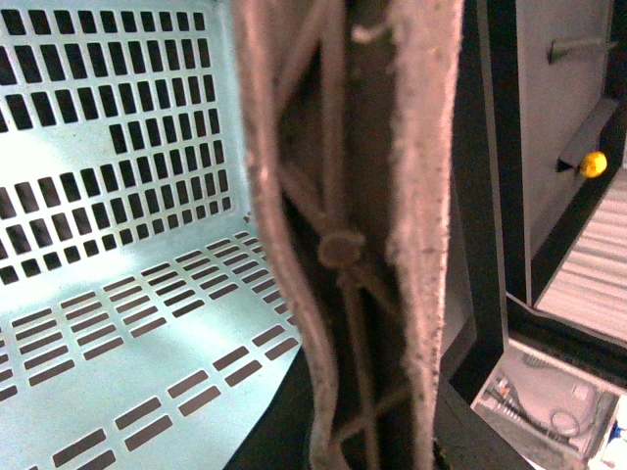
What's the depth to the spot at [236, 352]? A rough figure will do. Roughly 10 inches
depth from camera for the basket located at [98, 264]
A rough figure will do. Roughly 12 inches
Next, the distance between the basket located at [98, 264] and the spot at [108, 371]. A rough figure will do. Roughly 4 inches
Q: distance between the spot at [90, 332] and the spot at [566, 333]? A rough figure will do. Roughly 38 inches
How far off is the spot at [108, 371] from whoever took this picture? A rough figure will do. Roughly 10 inches
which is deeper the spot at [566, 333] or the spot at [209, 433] The spot at [566, 333]
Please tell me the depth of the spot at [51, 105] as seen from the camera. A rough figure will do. Roughly 10 inches
